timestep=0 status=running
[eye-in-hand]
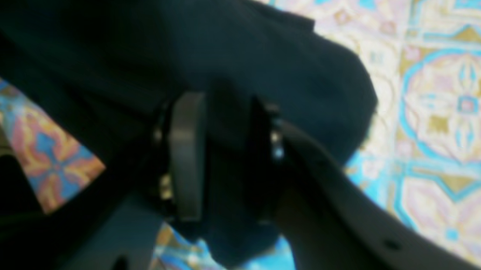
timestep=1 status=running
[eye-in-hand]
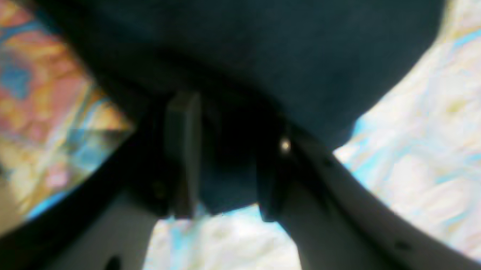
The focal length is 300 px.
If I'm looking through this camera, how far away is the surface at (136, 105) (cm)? I'd say 13.4 centimetres.
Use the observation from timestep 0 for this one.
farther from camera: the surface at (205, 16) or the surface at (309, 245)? The surface at (205, 16) sits farther back.
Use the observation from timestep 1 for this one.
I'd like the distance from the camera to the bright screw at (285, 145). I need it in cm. About 9.2 centimetres.
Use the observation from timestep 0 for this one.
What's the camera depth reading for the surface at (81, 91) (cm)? It's roughly 19.2 centimetres from the lens.
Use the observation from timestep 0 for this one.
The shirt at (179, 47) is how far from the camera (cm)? 19.3 centimetres or so.
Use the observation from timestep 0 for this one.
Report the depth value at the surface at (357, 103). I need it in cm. 20.0 centimetres.
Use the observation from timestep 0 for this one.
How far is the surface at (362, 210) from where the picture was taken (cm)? 6.6 centimetres or so.
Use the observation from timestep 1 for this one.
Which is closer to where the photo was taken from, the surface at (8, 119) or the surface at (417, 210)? the surface at (8, 119)
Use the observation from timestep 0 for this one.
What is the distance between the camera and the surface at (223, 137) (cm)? Approximately 18.6 centimetres.
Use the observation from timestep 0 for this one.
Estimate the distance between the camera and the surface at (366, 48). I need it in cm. 21.9 centimetres or so.
